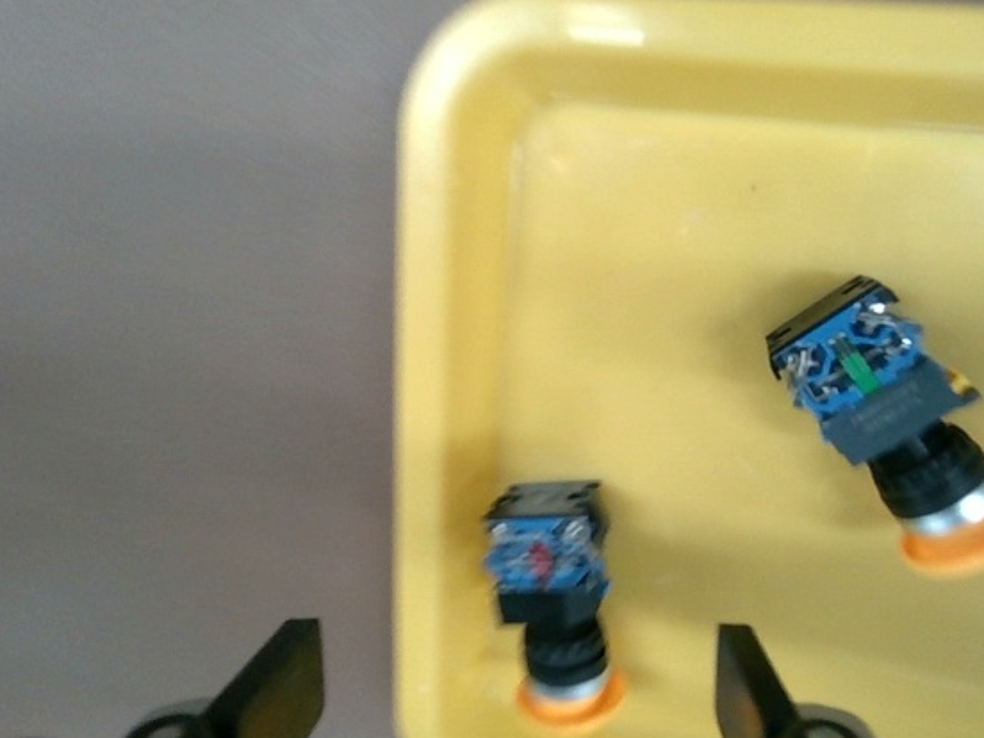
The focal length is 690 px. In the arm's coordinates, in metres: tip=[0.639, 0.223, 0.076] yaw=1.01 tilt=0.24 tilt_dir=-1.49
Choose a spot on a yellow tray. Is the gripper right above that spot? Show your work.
Yellow tray: pixel (644, 173)
Spot straight below the gripper: (565, 544)
Offset right in the picture ≈ 0.020 m
Offset up in the picture ≈ 0.109 m
Picture right, in the arm's axes = (cos(yaw), sin(yaw)) = (cos(1.01), sin(1.01)) = (0.532, 0.847)
Picture up, in the arm's axes = (-sin(yaw), cos(yaw)) = (-0.847, 0.532)
Move = offset right × picture right + offset up × picture up = 0.020 × (0.532, 0.847) + 0.109 × (-0.847, 0.532) = (-0.082, 0.075) m
New position = tip + move = (0.639, 0.223) + (-0.082, 0.075) = (0.557, 0.298) m
Distance to move = √((-0.082)² + 0.075²) = 0.111 m
Lined up (within 0.02 m)? 0.111 ≥ 0.02, so no
